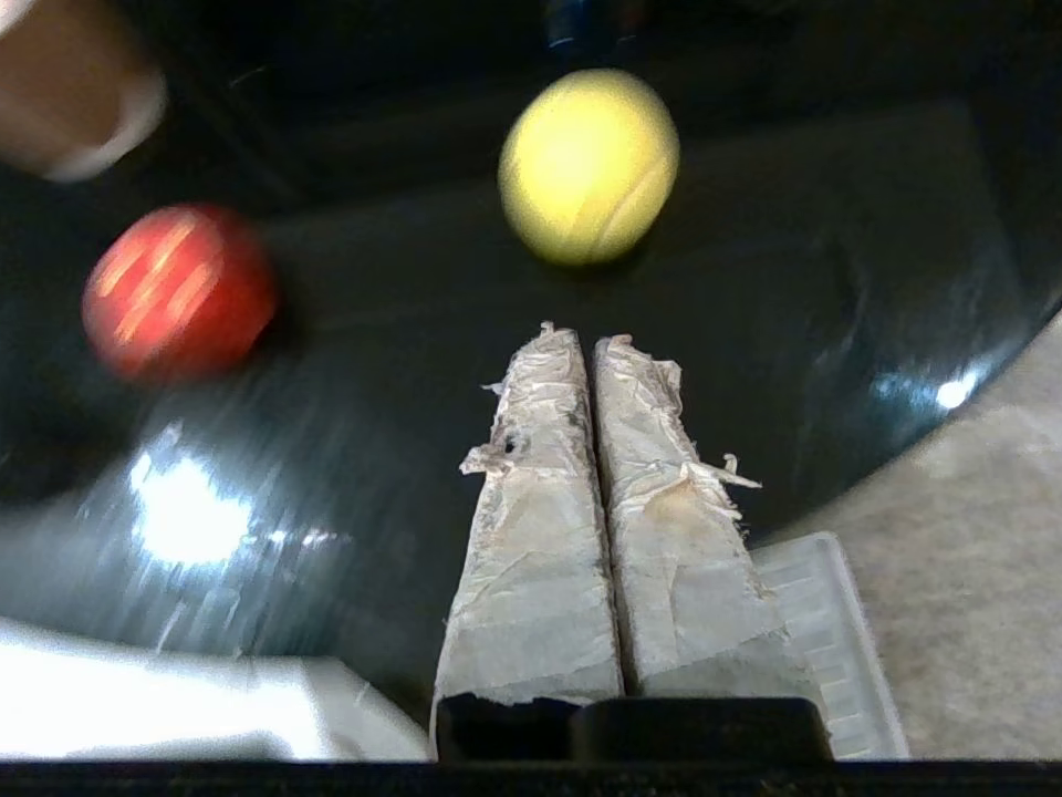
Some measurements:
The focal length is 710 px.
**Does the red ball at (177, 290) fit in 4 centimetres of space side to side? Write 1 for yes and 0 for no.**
0

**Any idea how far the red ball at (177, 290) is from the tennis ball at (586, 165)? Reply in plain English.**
Roughly 16.9 centimetres.

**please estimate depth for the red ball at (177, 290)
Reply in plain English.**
Its depth is about 28.4 centimetres.

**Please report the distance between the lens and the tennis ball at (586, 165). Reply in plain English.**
27.2 centimetres, roughly.

